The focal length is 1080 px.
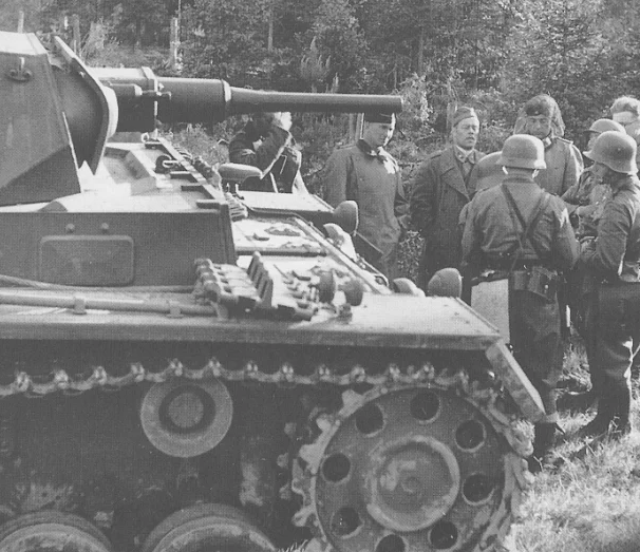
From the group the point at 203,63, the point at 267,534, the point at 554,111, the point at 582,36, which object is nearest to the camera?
the point at 267,534

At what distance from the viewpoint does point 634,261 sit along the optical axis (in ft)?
24.7

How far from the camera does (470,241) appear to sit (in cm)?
741

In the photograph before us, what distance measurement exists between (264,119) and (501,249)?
421cm

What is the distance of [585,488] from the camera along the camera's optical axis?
7.08 m

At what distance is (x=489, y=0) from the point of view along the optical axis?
26707 millimetres

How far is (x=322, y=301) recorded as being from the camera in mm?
4718

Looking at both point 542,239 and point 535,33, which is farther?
point 535,33

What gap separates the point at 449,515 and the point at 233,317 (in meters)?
1.43

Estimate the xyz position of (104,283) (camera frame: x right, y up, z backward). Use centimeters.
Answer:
(-101, -3, -500)

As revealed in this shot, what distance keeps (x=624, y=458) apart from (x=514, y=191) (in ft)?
6.72

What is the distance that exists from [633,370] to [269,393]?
5340mm

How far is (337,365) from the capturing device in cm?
467

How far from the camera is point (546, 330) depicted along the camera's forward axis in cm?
719

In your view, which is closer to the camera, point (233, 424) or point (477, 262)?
point (233, 424)

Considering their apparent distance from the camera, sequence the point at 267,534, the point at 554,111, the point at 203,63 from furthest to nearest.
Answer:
the point at 203,63
the point at 554,111
the point at 267,534

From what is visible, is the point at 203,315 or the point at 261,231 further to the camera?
the point at 261,231

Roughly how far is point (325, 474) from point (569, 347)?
650 centimetres

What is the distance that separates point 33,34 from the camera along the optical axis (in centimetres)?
616

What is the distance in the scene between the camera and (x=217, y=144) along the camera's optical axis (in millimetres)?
22837

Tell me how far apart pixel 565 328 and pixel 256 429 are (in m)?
3.62

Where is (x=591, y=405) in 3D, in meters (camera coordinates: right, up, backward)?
(2.21, -1.05, -8.74)

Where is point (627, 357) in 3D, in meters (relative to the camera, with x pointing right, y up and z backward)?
(2.19, -0.58, -7.69)
